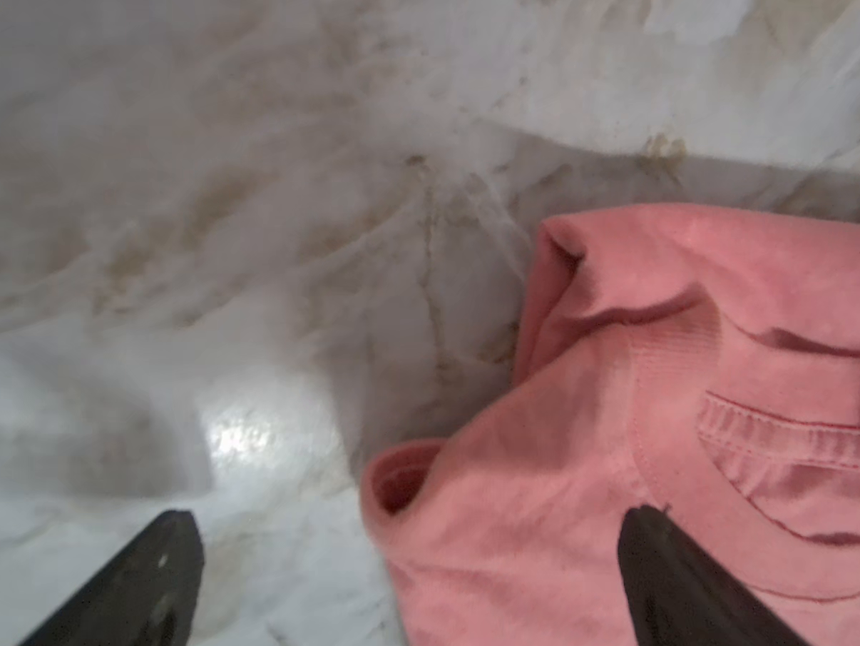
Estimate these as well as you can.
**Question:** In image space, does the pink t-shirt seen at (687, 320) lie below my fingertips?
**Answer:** no

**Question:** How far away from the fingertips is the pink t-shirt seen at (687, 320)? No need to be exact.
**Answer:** 7 cm

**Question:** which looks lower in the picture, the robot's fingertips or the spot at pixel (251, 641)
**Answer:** the spot at pixel (251, 641)

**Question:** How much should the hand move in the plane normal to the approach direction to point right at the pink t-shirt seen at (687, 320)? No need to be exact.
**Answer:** right 6 cm, up 3 cm

